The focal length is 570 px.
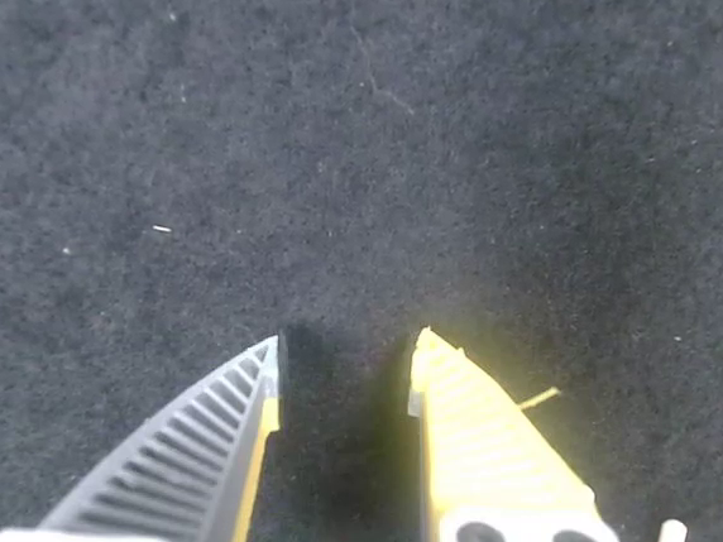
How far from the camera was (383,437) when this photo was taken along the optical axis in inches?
5.23

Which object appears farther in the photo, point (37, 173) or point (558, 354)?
point (558, 354)

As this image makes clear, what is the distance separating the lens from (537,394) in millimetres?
137

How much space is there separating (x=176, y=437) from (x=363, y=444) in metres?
0.054

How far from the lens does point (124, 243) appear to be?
0.372ft

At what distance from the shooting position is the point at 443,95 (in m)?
0.115

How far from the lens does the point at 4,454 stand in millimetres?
121

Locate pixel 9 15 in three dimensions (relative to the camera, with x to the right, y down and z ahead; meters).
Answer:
(-0.062, -0.045, 0.100)

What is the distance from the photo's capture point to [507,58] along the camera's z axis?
11.5cm

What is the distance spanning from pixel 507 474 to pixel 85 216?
0.089 metres

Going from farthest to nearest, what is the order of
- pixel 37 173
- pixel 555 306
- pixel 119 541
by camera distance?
pixel 555 306 > pixel 37 173 > pixel 119 541

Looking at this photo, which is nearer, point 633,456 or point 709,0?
point 709,0

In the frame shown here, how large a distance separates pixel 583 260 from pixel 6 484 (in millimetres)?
135

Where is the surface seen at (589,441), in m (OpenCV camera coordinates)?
(0.055, 0.041, 0.142)

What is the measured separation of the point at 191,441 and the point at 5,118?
6.9 centimetres

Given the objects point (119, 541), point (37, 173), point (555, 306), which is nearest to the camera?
point (119, 541)

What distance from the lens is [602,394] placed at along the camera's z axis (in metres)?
0.139

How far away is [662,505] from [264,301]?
115 millimetres

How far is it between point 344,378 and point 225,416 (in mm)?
37

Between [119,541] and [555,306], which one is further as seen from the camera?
[555,306]

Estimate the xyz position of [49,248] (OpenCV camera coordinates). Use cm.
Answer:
(-6.1, -0.4, 11.2)

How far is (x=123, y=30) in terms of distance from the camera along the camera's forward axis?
0.103 metres

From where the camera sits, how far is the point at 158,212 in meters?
0.113
